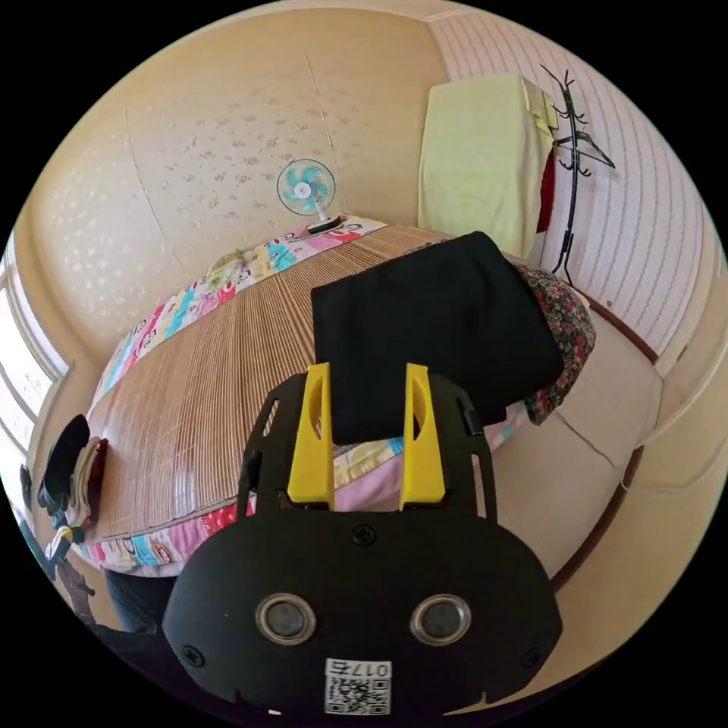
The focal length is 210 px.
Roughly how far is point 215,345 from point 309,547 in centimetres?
68.3

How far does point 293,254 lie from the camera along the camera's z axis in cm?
91.5

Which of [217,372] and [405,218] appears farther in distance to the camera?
[405,218]

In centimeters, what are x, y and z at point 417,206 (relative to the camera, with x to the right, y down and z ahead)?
(43.0, -132.0, 135.7)

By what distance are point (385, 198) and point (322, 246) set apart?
33.05 inches

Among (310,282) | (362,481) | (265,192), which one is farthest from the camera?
(265,192)

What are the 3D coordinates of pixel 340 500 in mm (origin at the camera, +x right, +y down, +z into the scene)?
(-31, 175, 259)

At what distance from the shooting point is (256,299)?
677mm

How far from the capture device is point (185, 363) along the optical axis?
0.54 meters

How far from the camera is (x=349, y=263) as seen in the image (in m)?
0.71

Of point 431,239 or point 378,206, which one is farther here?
point 378,206

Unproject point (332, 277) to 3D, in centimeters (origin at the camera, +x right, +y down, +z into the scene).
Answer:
(-10.3, -31.2, 65.8)

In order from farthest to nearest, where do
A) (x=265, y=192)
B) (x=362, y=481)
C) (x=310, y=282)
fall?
(x=265, y=192)
(x=310, y=282)
(x=362, y=481)

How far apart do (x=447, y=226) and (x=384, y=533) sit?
69.01 inches

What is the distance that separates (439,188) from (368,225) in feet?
2.44

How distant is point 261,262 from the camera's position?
0.95m

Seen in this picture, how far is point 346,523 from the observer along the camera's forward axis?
0.156 feet

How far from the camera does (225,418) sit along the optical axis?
0.37m

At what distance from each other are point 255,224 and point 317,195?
1.499 ft

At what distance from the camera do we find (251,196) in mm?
924

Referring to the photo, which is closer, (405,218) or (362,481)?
(362,481)

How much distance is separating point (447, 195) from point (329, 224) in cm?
87.1

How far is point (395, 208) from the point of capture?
1.32 metres
